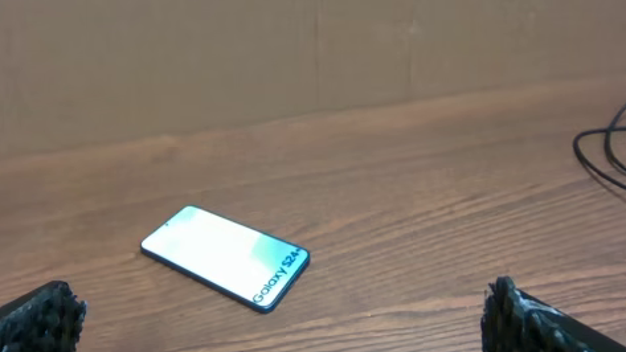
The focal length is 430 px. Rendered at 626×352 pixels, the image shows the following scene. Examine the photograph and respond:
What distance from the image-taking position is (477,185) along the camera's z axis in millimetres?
490

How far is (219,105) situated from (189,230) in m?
0.255

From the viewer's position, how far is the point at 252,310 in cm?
35.8

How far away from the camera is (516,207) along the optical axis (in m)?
0.457

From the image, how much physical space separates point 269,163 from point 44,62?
12.93 inches

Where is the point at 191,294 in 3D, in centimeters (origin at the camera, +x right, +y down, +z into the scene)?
(-10.6, 10.3, 37.4)

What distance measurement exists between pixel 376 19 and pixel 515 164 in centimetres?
27.5

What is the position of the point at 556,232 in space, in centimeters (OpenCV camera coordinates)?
(23.1, 5.3, 42.5)

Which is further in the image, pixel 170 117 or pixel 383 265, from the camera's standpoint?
pixel 170 117

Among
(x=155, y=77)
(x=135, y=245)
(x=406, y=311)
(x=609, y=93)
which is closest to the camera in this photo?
(x=406, y=311)

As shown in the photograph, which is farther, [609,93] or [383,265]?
[609,93]

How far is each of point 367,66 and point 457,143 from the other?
18.0 cm

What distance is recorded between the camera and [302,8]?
58.3 cm

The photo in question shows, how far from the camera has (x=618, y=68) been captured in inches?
29.75

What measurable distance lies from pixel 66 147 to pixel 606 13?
33.95 inches

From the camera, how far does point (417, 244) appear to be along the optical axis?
1.366 ft

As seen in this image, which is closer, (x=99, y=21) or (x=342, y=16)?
(x=99, y=21)

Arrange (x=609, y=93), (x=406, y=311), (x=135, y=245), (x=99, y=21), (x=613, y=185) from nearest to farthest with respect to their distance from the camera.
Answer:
(x=406, y=311) < (x=135, y=245) < (x=613, y=185) < (x=99, y=21) < (x=609, y=93)

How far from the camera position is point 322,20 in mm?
598

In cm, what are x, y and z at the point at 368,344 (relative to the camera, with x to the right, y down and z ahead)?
(4.1, 12.5, 32.9)

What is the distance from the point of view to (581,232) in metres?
0.424

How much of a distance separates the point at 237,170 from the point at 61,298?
45.6 cm

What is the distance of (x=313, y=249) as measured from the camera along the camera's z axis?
416mm
